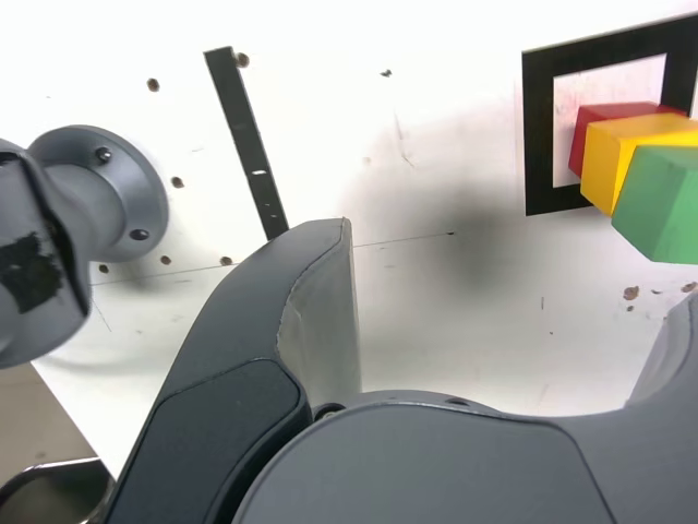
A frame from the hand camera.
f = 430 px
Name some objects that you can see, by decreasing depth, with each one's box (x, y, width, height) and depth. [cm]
- red cube: [568, 102, 118, 76]; 25.5 cm
- yellow cube: [581, 114, 117, 101]; 20.9 cm
- green cube: [612, 145, 86, 119]; 18.3 cm

